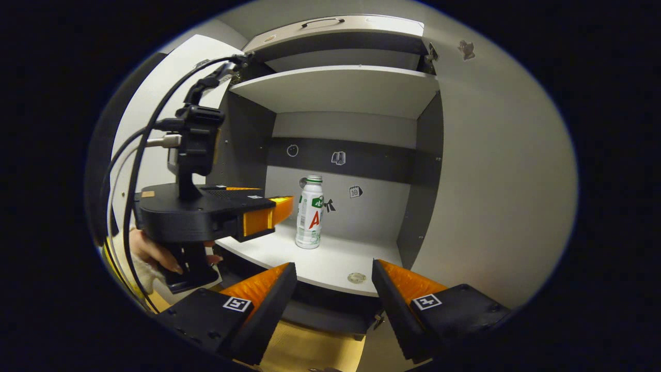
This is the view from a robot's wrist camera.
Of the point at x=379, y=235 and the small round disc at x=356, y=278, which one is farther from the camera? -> the point at x=379, y=235
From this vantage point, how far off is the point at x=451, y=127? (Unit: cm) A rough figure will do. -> about 15 cm
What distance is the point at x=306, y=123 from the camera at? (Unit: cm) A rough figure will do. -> about 49 cm
